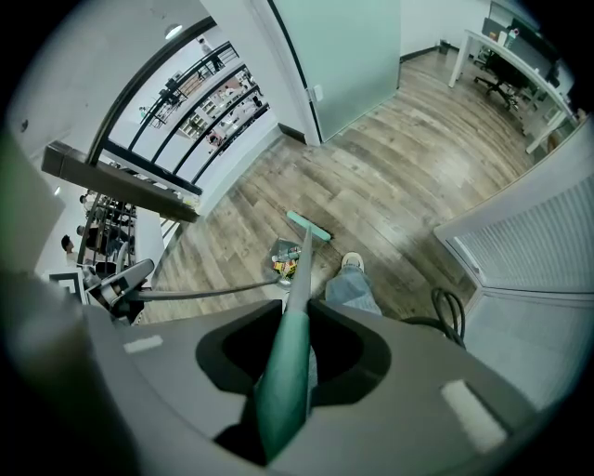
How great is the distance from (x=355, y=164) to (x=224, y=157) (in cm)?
103.9

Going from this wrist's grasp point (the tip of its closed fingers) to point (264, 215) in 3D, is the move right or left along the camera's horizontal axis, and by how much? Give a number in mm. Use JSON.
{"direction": "left", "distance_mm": 205}

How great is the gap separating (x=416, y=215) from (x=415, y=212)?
16 mm

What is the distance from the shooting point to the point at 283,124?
0.885 m

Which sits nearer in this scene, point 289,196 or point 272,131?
point 289,196

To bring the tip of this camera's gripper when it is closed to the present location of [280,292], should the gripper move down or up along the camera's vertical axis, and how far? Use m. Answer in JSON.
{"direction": "down", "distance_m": 0.276}

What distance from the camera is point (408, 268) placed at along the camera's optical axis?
1.880 ft

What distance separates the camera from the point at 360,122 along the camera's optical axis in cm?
81.2

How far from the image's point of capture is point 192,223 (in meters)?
1.139

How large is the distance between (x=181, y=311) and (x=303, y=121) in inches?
72.21

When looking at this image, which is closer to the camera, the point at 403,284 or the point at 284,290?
the point at 403,284

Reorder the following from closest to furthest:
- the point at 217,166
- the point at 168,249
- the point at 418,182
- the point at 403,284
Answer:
1. the point at 403,284
2. the point at 418,182
3. the point at 217,166
4. the point at 168,249

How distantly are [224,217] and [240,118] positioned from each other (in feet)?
2.540

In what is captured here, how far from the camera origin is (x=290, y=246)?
0.790 meters

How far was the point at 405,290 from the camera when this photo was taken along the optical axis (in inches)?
21.94

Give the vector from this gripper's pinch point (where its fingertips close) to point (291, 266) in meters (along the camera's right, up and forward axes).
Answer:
(-0.026, -0.125, 0.646)

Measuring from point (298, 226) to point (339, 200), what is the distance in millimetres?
272

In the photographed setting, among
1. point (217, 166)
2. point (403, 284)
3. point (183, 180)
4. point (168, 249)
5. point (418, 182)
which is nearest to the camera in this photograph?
point (403, 284)

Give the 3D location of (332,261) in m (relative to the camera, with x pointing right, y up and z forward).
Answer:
(0.178, -0.144, 0.700)

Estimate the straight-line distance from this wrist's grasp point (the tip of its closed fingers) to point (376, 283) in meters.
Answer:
0.664

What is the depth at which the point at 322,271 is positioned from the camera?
0.706 metres

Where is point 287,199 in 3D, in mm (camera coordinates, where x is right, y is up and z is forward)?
(-66, 213, 859)

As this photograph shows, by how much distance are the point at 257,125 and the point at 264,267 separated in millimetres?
1141

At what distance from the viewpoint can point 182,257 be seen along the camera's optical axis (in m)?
1.109

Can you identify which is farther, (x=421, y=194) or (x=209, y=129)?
(x=209, y=129)

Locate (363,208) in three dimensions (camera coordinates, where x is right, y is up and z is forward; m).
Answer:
(0.348, 0.133, 0.703)

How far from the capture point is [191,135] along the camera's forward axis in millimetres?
1052
